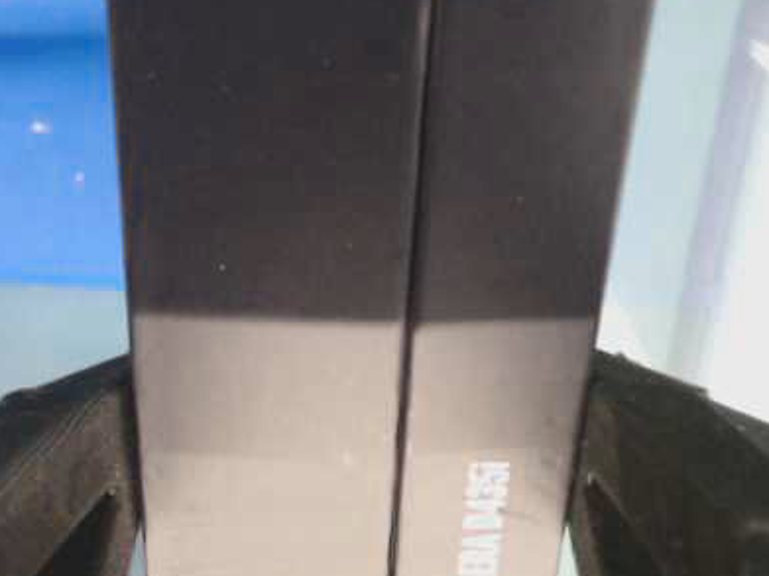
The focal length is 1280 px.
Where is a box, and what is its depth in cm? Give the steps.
Position in the image: (368, 244)
Edges: (130, 305), (600, 305)
Size in pixels = 600 - 130 = 470 px
Physical size: about 5.1 cm
Depth = focal length * physical size / size in pixels = 1280 * 5.1 / 470 = 13.9 cm
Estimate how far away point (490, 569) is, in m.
0.159
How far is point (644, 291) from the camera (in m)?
0.284
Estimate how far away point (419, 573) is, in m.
0.159
